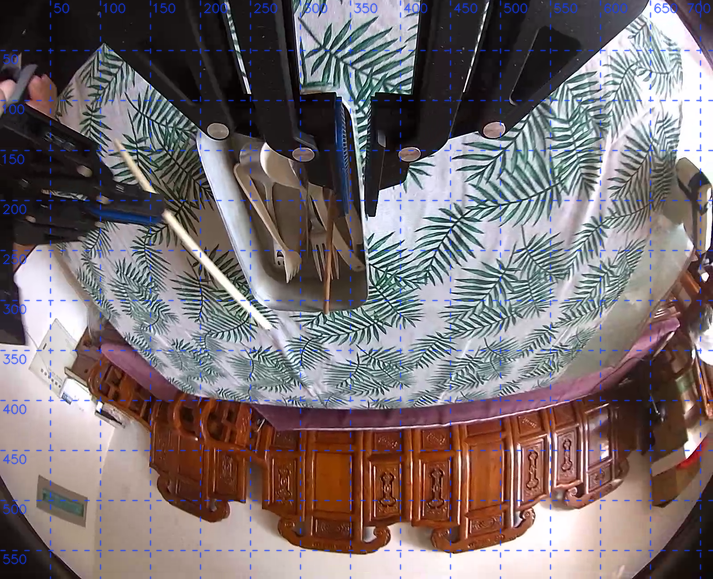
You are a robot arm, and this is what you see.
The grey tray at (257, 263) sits 28 centimetres from the camera.
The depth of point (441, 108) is 6 centimetres.
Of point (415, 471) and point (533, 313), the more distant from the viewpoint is point (415, 471).
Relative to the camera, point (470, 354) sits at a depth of 43 centimetres.
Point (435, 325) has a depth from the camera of 38 centimetres.
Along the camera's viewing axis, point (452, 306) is 35 centimetres out.
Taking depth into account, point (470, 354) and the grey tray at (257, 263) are 37 centimetres apart.
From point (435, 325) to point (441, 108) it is 35 centimetres.
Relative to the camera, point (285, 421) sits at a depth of 105 centimetres.
